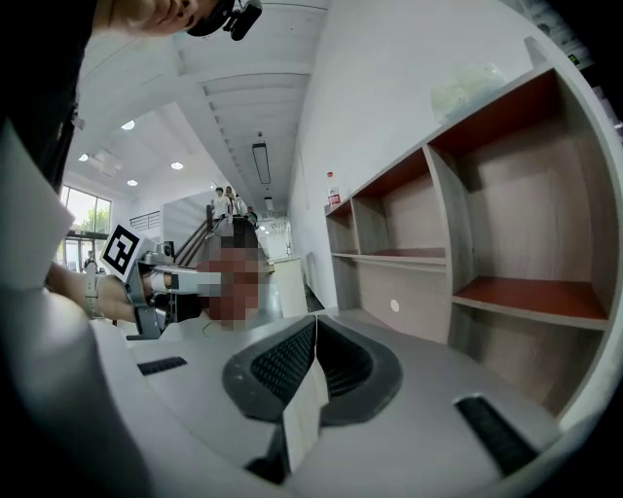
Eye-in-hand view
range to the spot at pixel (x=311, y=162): 1.35 m
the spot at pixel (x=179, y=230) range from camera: 2.80 m
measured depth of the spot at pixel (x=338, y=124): 0.70 m
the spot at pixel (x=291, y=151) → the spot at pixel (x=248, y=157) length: 0.74 m
